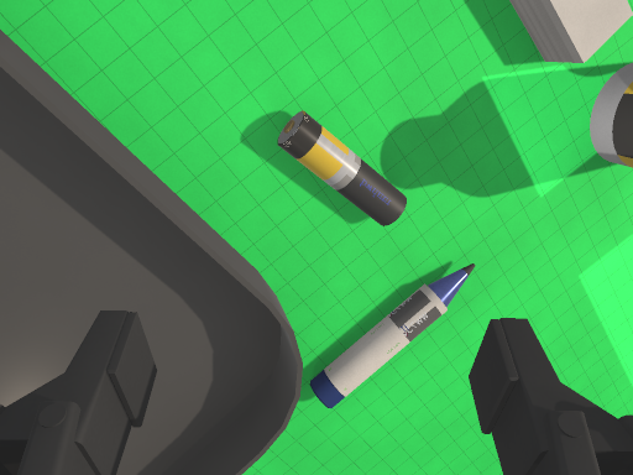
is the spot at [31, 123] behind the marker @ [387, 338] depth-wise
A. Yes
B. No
B. No
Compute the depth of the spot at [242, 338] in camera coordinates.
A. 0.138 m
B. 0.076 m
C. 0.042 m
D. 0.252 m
D. 0.252 m
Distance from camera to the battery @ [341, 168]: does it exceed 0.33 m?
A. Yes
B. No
B. No
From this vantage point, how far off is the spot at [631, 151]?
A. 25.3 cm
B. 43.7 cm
A. 25.3 cm
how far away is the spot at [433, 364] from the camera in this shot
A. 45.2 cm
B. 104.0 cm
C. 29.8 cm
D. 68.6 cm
C. 29.8 cm
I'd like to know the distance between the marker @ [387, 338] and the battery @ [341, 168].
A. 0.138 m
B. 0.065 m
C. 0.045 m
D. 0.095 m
D. 0.095 m
